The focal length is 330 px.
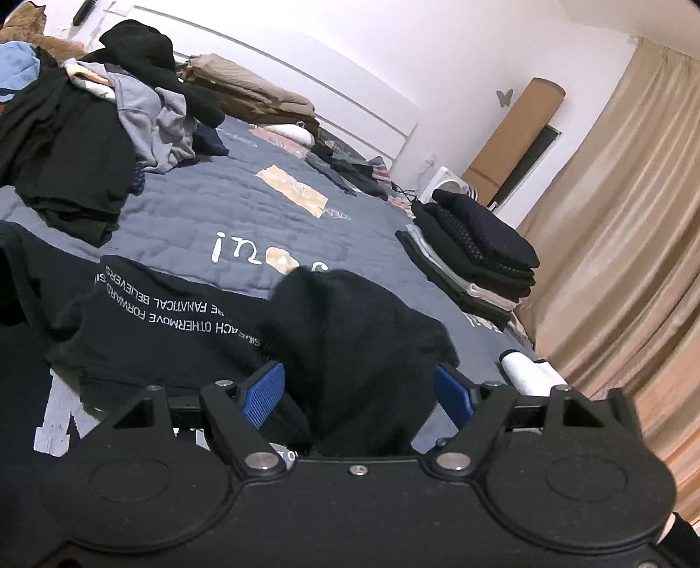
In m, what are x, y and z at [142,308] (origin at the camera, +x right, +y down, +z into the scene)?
(-0.171, 0.016, 0.217)

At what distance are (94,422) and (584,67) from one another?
2723mm

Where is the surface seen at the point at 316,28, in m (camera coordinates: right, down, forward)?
(-0.214, -1.324, 1.264)

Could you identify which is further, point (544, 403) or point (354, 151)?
point (354, 151)

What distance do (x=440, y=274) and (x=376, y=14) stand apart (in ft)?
5.019

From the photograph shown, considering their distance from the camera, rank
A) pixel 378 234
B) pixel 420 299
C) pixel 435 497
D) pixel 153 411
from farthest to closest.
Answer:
pixel 378 234, pixel 420 299, pixel 153 411, pixel 435 497

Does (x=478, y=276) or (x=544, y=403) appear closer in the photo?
(x=544, y=403)

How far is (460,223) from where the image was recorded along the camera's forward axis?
2.648 ft

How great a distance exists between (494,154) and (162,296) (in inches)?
85.17

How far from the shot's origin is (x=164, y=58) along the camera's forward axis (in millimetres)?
436

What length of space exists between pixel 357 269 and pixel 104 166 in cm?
46.4

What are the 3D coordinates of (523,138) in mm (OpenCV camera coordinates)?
(1060, -965, 1757)

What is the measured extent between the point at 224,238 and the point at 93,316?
0.277 meters

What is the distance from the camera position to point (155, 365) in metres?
0.196

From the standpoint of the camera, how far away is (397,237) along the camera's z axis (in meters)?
0.994

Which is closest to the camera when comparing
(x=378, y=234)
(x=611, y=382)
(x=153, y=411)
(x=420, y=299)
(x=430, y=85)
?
(x=153, y=411)

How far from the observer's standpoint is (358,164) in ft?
5.375

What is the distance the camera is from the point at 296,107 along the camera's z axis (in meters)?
1.297

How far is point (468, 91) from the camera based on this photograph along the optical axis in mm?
1770

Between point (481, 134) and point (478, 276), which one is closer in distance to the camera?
point (478, 276)

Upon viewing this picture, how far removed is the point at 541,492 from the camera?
45 millimetres

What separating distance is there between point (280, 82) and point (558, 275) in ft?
5.641

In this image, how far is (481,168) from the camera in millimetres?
1965
